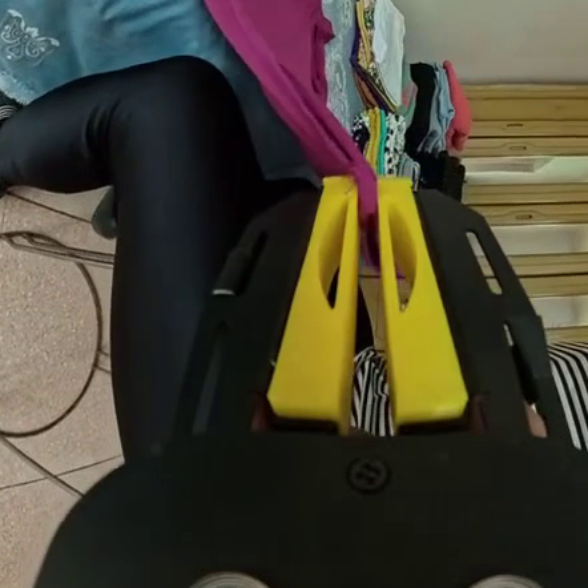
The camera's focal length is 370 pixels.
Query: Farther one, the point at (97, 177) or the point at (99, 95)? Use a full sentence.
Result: Of the point at (97, 177) and the point at (99, 95), the one farther from the camera is the point at (97, 177).
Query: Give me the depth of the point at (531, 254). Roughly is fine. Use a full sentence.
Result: Seen from the camera, the point at (531, 254) lies at a depth of 7 ft.
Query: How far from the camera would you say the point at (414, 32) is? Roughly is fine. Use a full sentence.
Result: From where the picture was taken, the point at (414, 32) is about 6 ft away.
